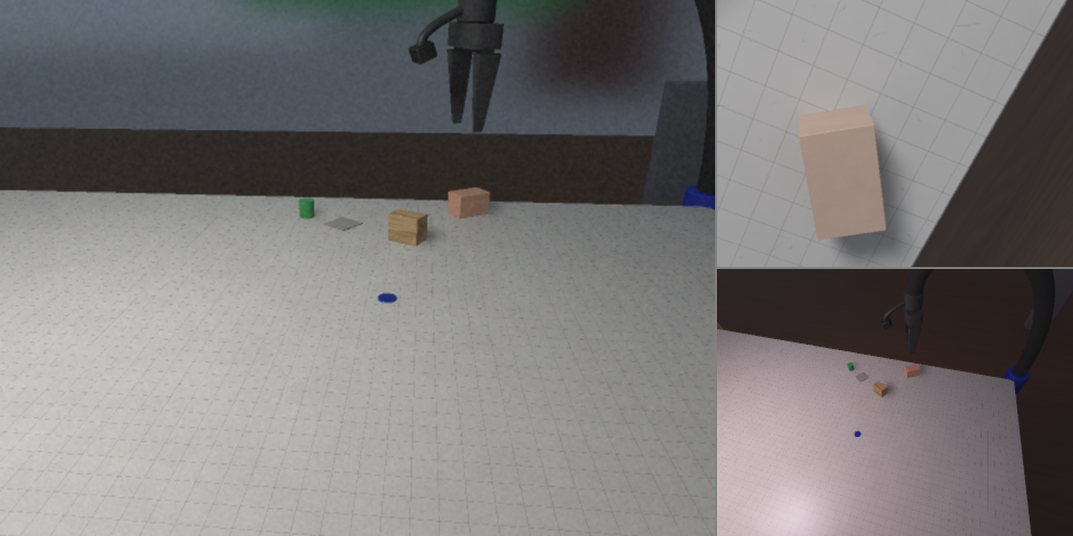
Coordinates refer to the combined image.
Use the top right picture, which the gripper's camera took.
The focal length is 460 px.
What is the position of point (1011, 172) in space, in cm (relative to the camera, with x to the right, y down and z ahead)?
(25.2, 8.9, 108.9)

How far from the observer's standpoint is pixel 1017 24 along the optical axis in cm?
26.8

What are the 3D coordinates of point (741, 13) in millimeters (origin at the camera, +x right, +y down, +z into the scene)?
(-80, -63, 238)

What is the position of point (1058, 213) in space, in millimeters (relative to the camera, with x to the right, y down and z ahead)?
(370, 186, 1144)

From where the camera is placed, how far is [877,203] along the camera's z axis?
243 mm

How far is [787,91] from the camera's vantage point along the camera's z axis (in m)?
0.26

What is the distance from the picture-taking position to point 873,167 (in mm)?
237

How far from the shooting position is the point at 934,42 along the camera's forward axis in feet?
0.86

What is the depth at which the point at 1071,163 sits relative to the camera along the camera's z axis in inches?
43.61

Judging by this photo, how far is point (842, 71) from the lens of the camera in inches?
10.15

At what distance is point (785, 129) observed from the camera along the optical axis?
0.26 metres

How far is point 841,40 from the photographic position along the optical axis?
0.829 ft
